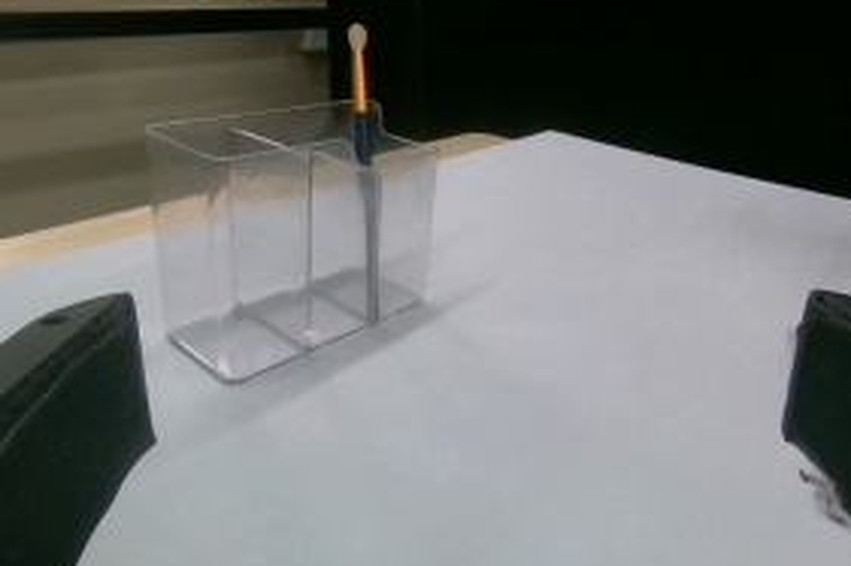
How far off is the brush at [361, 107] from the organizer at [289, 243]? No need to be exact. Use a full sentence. The estimated distance from the brush to the organizer is 10 cm.
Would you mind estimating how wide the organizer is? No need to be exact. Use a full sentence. Side to side, the width of the organizer is about 13 cm.
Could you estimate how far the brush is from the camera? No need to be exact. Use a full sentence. The brush appears at a camera distance of 34 cm.
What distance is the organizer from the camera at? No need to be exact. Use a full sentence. Looking through the camera, the organizer is about 28 cm away.
